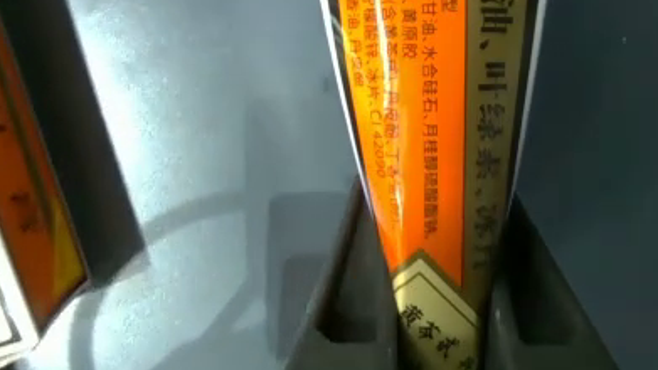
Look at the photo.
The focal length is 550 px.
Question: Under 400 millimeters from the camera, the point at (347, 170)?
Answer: Yes

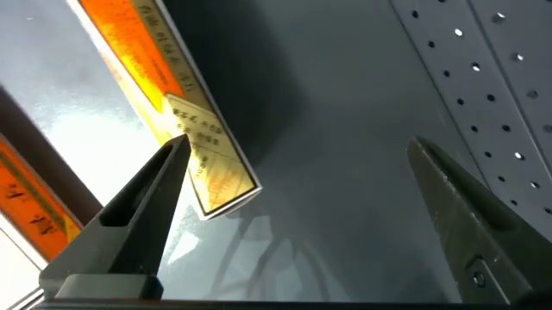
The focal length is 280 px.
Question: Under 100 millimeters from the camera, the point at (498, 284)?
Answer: Yes

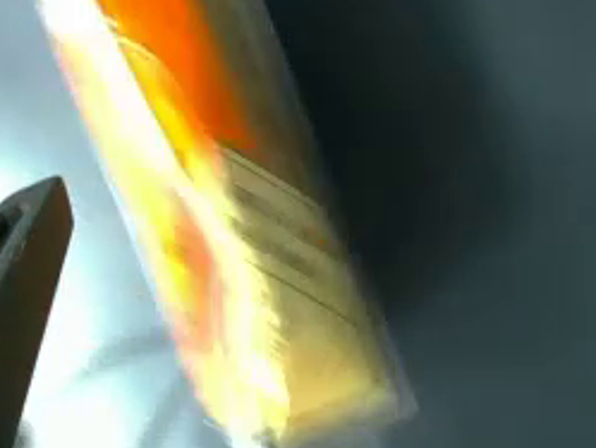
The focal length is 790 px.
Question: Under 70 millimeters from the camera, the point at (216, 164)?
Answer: No

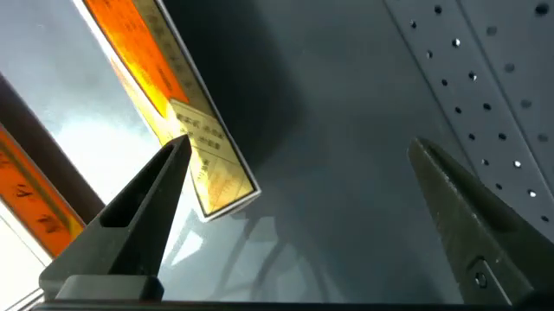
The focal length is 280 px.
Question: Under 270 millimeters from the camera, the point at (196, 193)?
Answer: Yes

